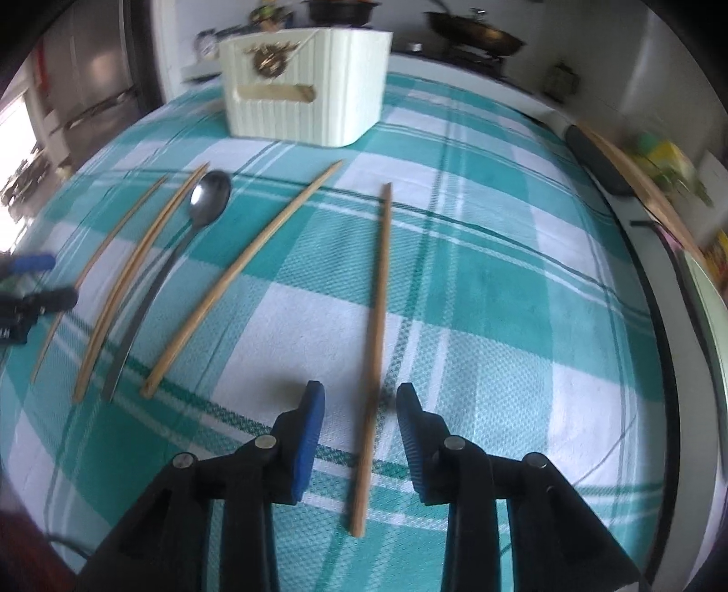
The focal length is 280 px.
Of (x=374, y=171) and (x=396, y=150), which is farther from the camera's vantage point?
(x=396, y=150)

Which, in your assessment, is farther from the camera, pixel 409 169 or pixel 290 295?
pixel 409 169

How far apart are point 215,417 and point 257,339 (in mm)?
46

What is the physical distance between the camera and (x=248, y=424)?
116 mm

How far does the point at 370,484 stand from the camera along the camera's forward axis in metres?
0.107

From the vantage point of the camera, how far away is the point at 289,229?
7.04 inches

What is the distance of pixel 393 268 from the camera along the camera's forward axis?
0.553 feet

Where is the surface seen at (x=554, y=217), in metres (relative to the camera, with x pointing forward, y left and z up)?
(0.225, -0.202, 0.100)

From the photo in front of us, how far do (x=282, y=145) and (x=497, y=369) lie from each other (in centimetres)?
27.5

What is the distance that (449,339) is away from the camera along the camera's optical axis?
147mm

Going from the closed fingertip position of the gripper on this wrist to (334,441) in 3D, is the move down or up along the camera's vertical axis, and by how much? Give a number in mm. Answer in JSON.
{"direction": "down", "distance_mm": 20}

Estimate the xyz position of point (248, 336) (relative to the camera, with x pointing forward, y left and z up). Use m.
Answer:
(0.138, 0.058, -0.011)

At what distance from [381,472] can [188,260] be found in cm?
17.0

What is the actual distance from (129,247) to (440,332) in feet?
0.782

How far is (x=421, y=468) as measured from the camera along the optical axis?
7.2 cm

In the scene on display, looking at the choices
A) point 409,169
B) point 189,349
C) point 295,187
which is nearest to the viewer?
point 189,349

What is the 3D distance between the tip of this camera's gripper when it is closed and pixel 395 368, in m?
0.021

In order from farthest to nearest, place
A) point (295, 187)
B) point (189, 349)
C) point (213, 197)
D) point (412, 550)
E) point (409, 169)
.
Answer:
point (409, 169) → point (295, 187) → point (213, 197) → point (189, 349) → point (412, 550)

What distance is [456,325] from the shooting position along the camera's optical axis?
0.151 metres

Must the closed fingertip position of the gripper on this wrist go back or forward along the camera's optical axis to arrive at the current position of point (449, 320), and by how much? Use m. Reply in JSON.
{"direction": "forward", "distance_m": 0.024}

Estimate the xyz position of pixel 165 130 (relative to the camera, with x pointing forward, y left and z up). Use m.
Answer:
(0.282, 0.299, 0.284)

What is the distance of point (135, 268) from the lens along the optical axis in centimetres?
15.1

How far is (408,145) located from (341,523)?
1.063 feet

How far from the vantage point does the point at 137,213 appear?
0.183 metres

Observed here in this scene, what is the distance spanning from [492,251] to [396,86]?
0.460 m

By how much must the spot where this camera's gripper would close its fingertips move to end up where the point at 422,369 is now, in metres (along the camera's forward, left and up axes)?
(0.008, -0.031, 0.009)

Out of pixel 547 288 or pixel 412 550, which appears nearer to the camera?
pixel 412 550
